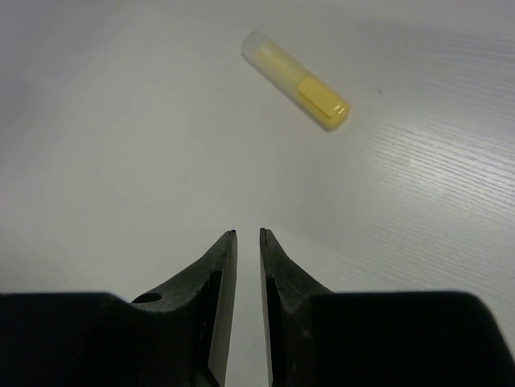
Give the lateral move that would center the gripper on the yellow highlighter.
Right by 2.7cm.
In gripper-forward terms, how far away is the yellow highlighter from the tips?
17.2cm.
